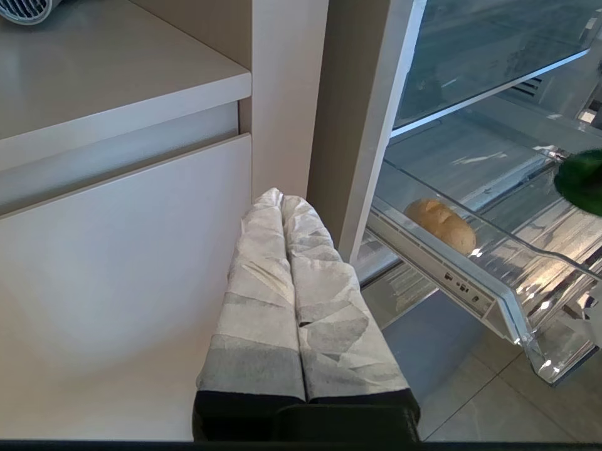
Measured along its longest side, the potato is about 3.5 in.
